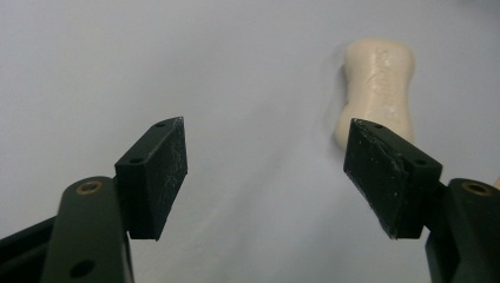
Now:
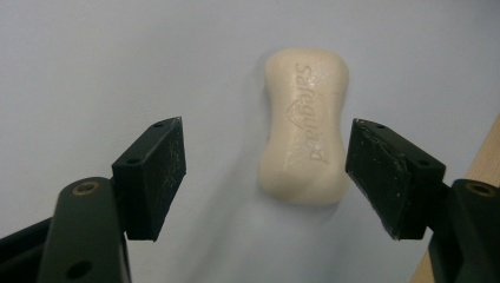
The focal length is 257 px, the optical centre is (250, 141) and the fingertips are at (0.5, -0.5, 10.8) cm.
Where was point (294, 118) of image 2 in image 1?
[373, 87]
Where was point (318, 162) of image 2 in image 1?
[392, 121]
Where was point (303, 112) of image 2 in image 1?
[381, 83]
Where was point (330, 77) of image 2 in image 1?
[404, 60]
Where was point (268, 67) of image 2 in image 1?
[350, 50]
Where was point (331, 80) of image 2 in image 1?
[405, 63]
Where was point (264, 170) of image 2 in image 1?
[344, 125]
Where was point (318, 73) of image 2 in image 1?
[394, 56]
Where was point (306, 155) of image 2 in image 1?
[382, 114]
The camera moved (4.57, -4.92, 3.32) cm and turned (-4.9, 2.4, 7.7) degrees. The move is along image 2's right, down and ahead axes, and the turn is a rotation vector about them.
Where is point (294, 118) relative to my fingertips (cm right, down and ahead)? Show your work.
Match in image 1: (373, 87)
Lens distortion: small
With the camera's turn undone = (373, 87) rotated by (4.9, -2.4, -7.7) degrees = (353, 49)
Disparity in y = 49 - 118 = -69 px
Pixels from centre = 49 - 141 = -92 px
Depth = (focal length * move down - pixels from centre * move ahead) / disparity = (257 * (-4.92) - (-92) * 3.32) / (-69) = (-1264.44 - (-305.44)) / (-69) = -959 / (-69) = 13.9 cm
Right of the camera = (x - centre x) * depth / focal length = (294 - 250) * 13.9 / 257 = 2.4 cm
Down from the camera = (y - centre y) * depth / focal length = (118 - 141) * 13.9 / 257 = -1.2 cm
Offset = (right, down, depth) - fingertips = (2.4, -1.2, 13.9) - (0.5, -0.5, 10.8) = (1.9, -0.7, 3.1) cm
Would the fingertips close on that exact spot? no
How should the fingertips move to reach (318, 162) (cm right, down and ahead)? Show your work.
Match in image 1: (392, 121)
Lens distortion: small
With the camera's turn undone = (392, 121) rotated by (4.9, -2.4, -7.7) degrees = (375, 81)
Disparity in y = 81 - 162 = -81 px
Pixels from centre = 81 - 141 = -60 px
Depth = (focal length * move down - pixels from centre * move ahead) / disparity = (257 * (-4.92) - (-60) * 3.32) / (-81) = (-1264.44 - (-199.2)) / (-81) = -1065.24 / (-81) = 13.2 cm
Right of the camera = (x - centre x) * depth / focal length = (318 - 250) * 13.2 / 257 = 3.5 cm
Down from the camera = (y - centre y) * depth / focal length = (162 - 141) * 13.2 / 257 = 1.1 cm
Offset = (right, down, depth) - fingertips = (3.5, 1.1, 13.2) - (0.5, -0.5, 10.8) = (3.0, 1.6, 2.4) cm
Would the fingertips close on that exact spot? no
